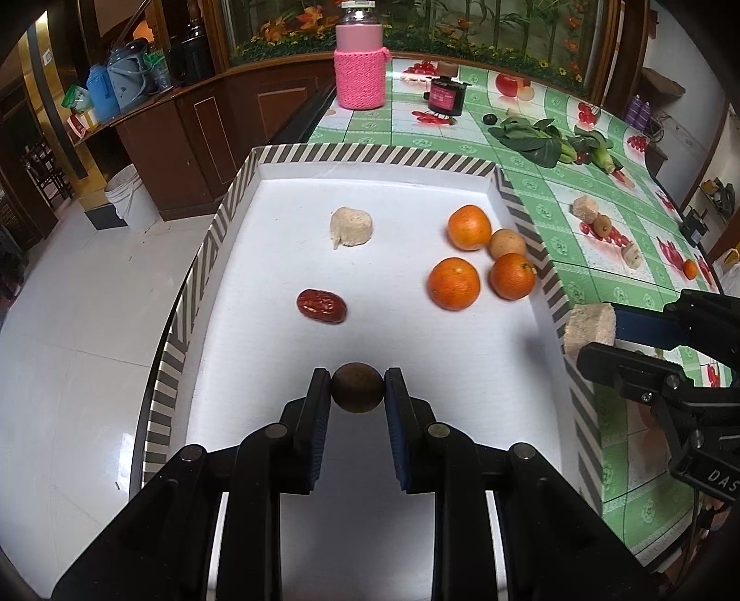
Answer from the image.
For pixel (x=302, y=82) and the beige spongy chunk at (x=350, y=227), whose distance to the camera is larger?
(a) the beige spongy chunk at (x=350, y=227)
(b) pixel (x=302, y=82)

(b) pixel (x=302, y=82)

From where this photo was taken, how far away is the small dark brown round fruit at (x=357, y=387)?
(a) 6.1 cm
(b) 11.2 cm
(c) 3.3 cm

(b) 11.2 cm

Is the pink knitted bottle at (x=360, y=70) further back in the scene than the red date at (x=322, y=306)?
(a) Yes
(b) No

(a) Yes

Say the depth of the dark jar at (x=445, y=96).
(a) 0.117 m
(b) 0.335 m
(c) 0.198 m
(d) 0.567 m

(b) 0.335 m

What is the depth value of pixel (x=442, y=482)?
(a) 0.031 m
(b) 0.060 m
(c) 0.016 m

(b) 0.060 m

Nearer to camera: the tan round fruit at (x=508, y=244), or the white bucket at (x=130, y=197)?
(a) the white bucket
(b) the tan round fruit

(b) the tan round fruit

